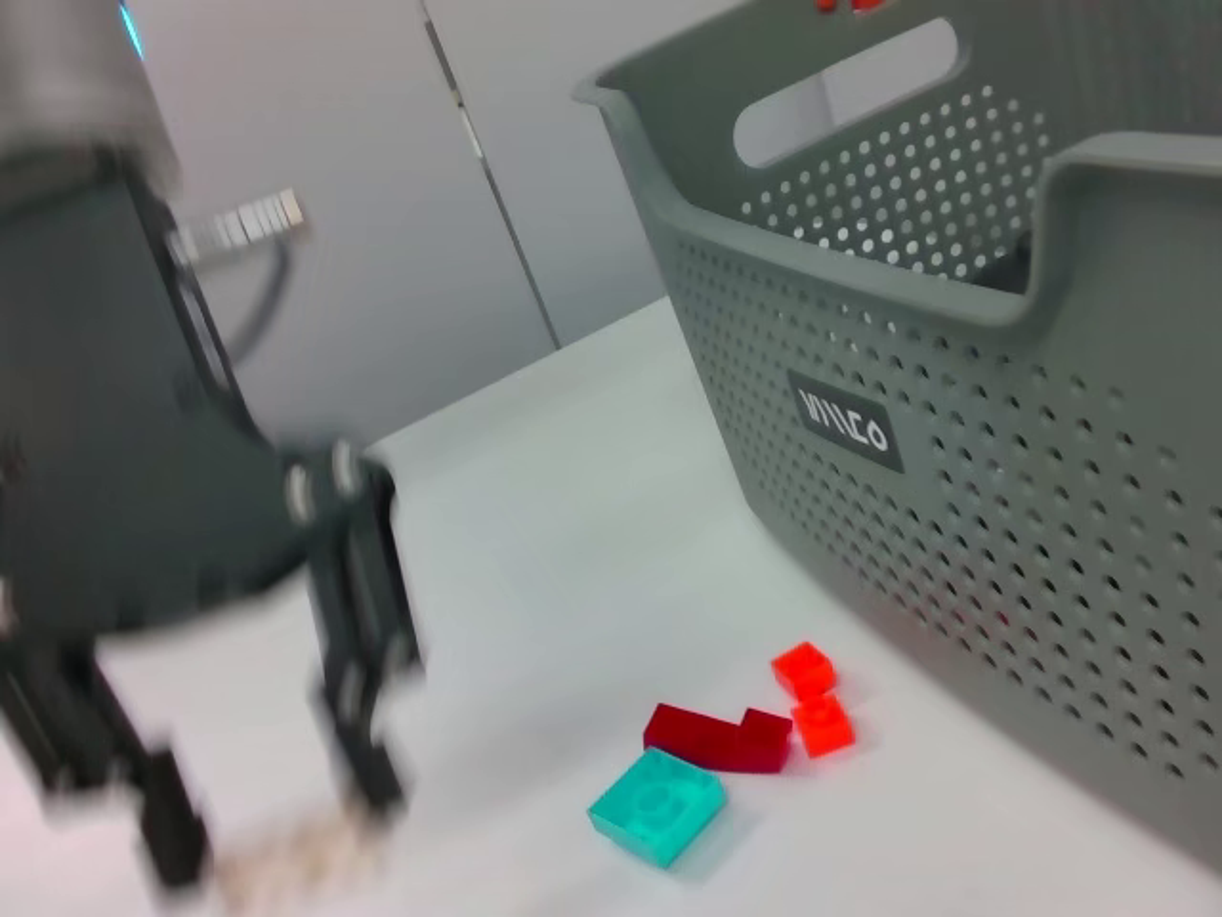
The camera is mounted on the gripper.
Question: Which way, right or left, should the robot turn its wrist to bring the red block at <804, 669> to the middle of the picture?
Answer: Right.

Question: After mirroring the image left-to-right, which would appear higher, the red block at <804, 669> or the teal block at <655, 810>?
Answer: The red block.

